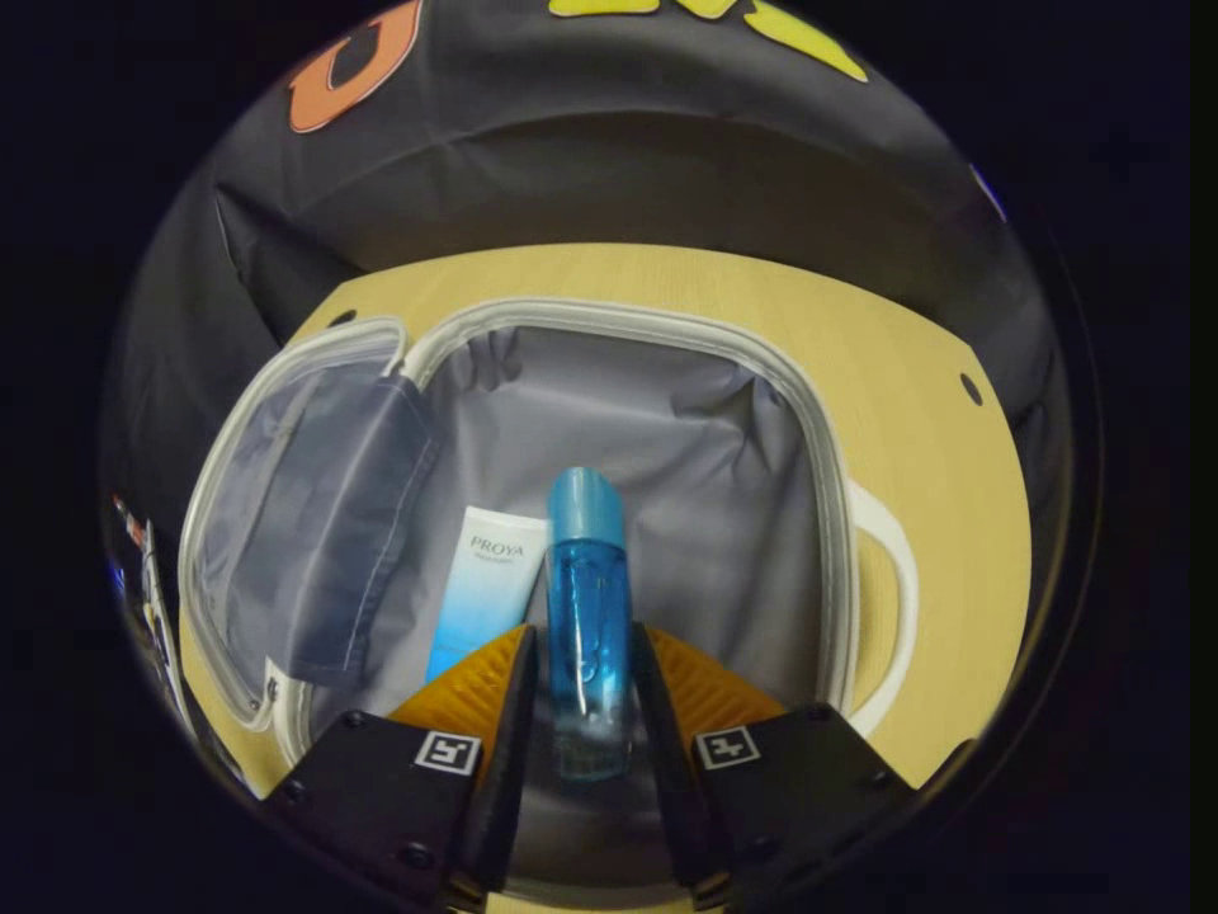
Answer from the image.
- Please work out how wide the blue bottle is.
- 1.2 in.
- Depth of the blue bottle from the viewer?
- 5.6 in.
